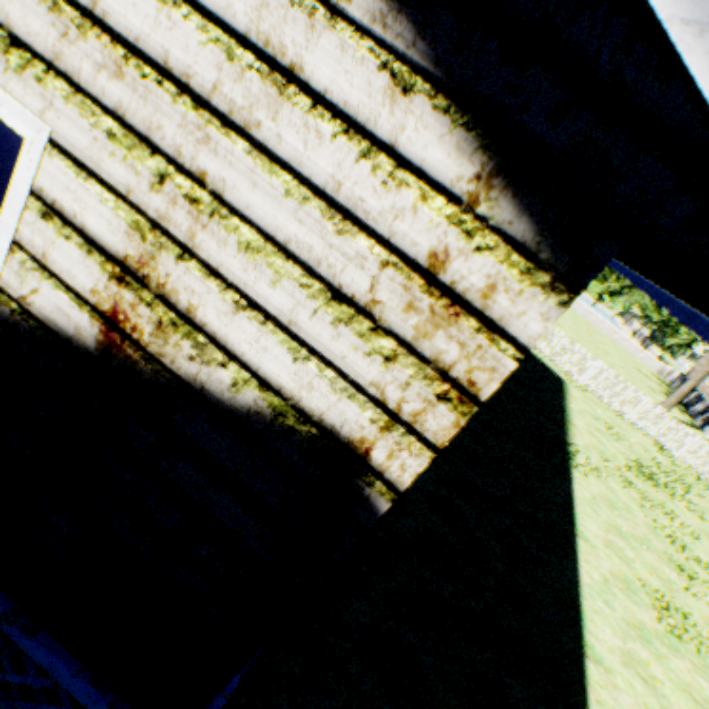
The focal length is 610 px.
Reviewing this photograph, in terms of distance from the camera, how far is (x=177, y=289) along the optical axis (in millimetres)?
2581

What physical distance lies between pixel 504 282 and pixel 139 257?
1.50 m

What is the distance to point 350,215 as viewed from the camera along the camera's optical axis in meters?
2.32

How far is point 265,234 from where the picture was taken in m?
2.42

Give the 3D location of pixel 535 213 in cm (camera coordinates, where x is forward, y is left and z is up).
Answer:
(214, -58, 45)

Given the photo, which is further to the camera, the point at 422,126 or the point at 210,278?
the point at 210,278

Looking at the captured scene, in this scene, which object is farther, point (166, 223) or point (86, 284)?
point (86, 284)

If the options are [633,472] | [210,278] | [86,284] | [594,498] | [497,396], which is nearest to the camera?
[210,278]

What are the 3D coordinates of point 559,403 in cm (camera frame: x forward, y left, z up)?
(2190, -706, -185)

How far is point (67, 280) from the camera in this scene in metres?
2.73

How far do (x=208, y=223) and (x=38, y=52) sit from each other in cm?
99

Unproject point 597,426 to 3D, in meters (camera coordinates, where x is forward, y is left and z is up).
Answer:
(22.59, -8.64, -2.73)

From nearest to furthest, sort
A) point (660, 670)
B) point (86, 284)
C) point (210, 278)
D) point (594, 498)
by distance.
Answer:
point (210, 278), point (86, 284), point (660, 670), point (594, 498)

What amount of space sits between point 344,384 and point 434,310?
46 cm

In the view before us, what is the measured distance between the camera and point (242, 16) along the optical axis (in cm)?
230

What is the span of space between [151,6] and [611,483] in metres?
17.8

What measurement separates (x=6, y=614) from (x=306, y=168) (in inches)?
118

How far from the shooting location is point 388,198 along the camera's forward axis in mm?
2269

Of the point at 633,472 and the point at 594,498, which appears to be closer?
the point at 594,498

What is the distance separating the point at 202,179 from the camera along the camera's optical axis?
8.06ft

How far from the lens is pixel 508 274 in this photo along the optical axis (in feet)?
7.22

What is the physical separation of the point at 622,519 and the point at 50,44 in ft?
52.9

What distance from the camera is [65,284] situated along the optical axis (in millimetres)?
2742
